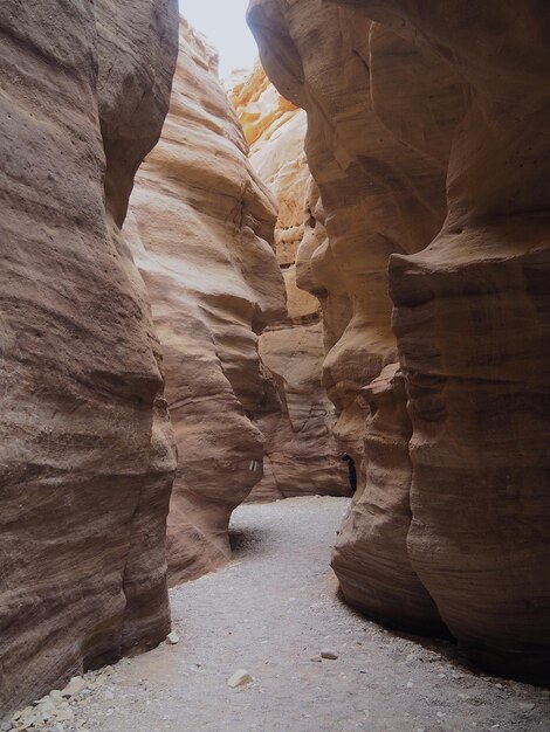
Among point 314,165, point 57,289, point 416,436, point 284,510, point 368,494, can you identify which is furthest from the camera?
point 284,510

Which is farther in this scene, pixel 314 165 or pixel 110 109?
pixel 314 165

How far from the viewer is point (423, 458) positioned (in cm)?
520

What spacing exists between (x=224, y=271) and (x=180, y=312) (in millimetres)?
1971

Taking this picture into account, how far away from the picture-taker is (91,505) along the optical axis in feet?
14.9

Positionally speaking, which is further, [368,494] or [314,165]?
[314,165]

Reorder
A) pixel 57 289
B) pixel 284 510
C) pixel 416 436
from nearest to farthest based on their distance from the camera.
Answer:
pixel 57 289 < pixel 416 436 < pixel 284 510

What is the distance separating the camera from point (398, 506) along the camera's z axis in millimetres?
6023

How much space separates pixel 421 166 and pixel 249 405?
5.50 metres

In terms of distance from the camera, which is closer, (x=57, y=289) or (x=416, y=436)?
(x=57, y=289)

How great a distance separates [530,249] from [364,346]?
521 cm

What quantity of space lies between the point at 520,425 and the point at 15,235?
147 inches

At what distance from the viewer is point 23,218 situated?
4.10m

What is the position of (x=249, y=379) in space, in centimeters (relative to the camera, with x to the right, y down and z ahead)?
(-46, 24, 1145)

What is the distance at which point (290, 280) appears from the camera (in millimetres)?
20219

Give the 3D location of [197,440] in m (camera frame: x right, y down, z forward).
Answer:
(-1.18, 1.13, 9.58)

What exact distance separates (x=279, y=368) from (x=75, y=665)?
14588 millimetres

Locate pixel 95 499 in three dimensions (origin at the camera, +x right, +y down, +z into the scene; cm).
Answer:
(-130, 97, 457)

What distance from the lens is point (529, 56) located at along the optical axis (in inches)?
144

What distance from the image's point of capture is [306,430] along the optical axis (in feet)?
57.7

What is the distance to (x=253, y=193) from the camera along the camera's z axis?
43.3ft

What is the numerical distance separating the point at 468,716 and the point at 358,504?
2.82 meters

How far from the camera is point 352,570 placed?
659cm
